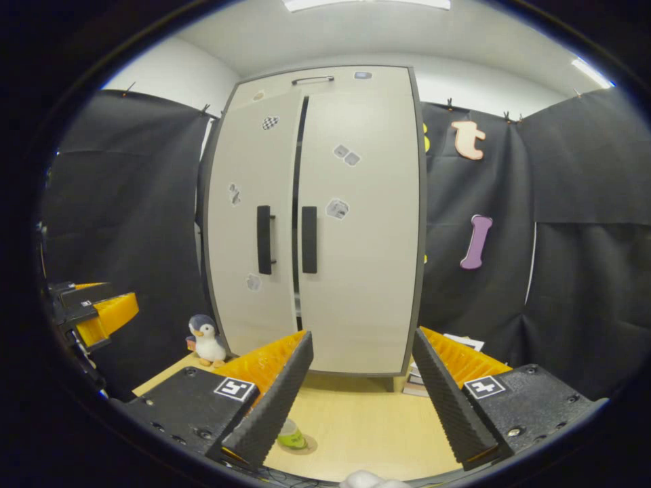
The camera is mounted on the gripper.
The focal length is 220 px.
> The point at (332, 276) is how far from the camera?
(a) 0.223 m
(b) 0.408 m
(b) 0.408 m
> Determine the distance from the point at (425, 293) to the point at (473, 292).
(a) 0.442 m
(b) 0.263 m
(c) 0.093 m
(d) 0.157 m
(b) 0.263 m
> How much distance separates the camera from the point at (344, 194)?
(a) 0.192 m
(b) 0.781 m
(c) 0.388 m
(d) 1.575 m
(c) 0.388 m
> In terms of distance to the camera, which is greater: the point at (473, 292) or the point at (329, 406)?
(a) the point at (473, 292)
(b) the point at (329, 406)
(a) the point at (473, 292)
> From the camera, how far is the point at (425, 293)?
(a) 0.519 m
(b) 0.927 m
(b) 0.927 m
> Please estimate how far the point at (315, 246) lies from the point at (332, 276).
(a) 0.342 m
(b) 0.158 m
(c) 0.073 m
(c) 0.073 m
> Depth check: is the point at (315, 246) in front of the point at (477, 238) from the camera's point of view?
(a) No
(b) Yes
(b) Yes
